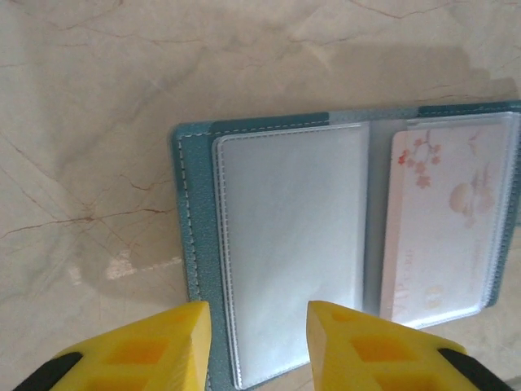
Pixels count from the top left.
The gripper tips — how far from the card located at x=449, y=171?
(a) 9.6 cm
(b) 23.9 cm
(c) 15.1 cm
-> (a)
